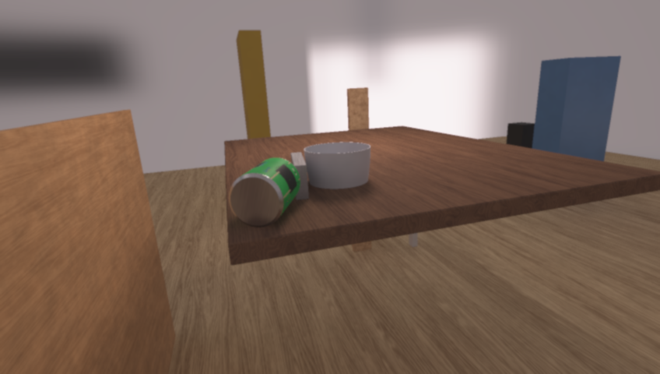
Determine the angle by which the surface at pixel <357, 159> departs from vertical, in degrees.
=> 3°
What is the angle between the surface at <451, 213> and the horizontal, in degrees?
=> 89°
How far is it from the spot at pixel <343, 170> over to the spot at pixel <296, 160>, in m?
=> 0.084 m
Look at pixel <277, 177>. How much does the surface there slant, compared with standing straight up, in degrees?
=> 46°
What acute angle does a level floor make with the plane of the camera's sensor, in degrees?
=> 74°
